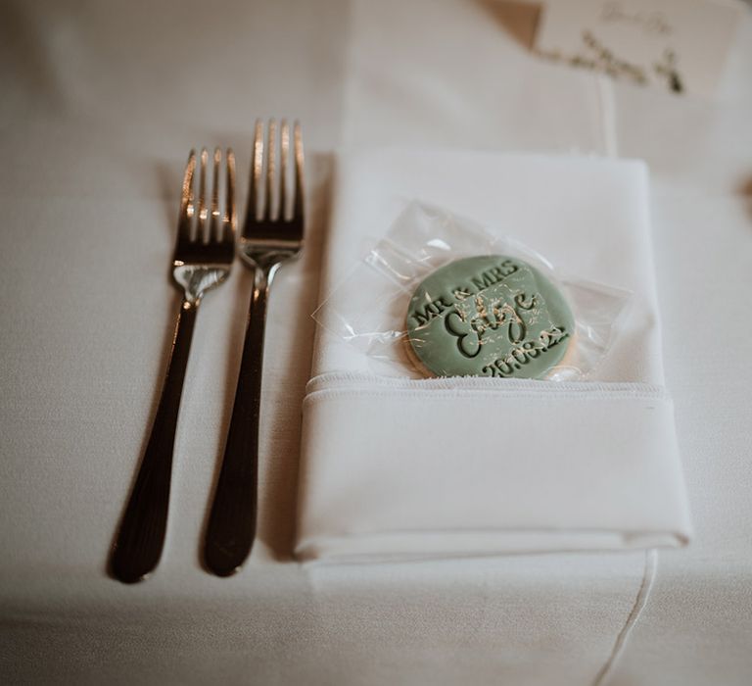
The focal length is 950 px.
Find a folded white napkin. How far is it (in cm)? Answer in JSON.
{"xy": [487, 423], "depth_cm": 35.7}
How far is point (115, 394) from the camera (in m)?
0.393
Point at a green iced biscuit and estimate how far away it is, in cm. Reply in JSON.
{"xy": [490, 319], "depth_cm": 38.3}
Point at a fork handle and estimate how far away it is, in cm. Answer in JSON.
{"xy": [242, 448], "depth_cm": 37.1}
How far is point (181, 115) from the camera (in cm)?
50.6
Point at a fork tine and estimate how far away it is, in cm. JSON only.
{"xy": [255, 174], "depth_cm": 45.4}
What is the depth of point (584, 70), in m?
0.532
